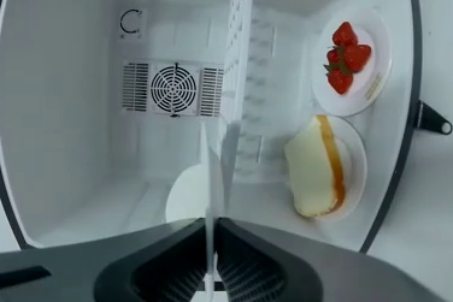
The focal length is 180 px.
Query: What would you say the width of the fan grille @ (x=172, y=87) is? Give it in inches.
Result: 3 inches
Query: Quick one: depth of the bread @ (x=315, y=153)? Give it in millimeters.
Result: 239 millimeters
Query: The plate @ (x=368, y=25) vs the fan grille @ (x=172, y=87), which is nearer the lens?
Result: the plate
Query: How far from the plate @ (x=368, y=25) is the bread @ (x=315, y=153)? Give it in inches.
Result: 7 inches
